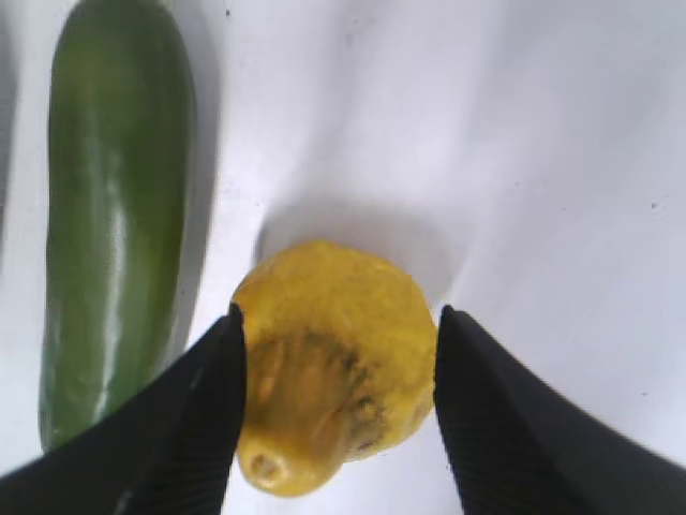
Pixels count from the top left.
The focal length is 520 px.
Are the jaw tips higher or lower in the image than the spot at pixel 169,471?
higher
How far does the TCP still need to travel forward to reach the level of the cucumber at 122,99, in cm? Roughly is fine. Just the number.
4
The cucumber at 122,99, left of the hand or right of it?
left
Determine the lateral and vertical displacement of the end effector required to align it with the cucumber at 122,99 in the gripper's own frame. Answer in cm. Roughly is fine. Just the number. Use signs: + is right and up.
(-6, 5)
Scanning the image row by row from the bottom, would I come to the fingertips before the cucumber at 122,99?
yes
